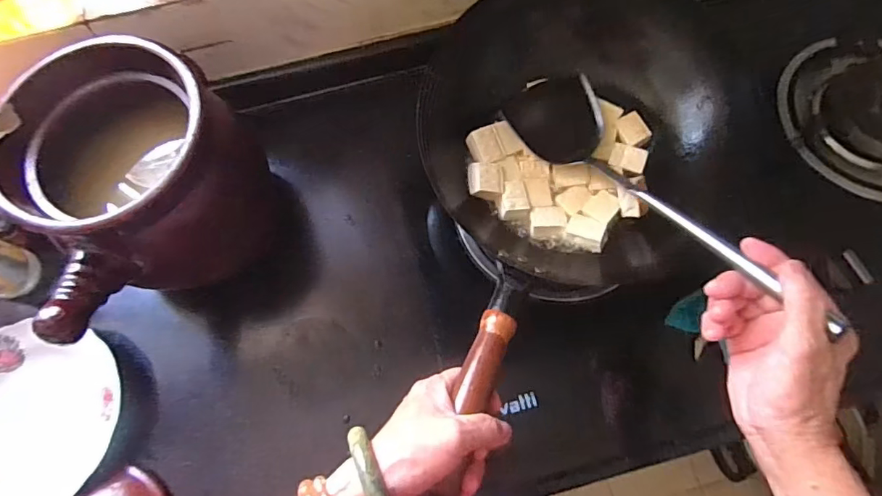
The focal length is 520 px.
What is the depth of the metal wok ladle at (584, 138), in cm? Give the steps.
Opposite edges: (550, 78), (832, 338)
Real size ≈ 35.5 cm
Size in the image = √((832 - 550)² + (338 - 78)²) = 384 px
Distance from the camera = focal length · real size / size in the image = 520 · 35.5 / 384 = 48.1 cm
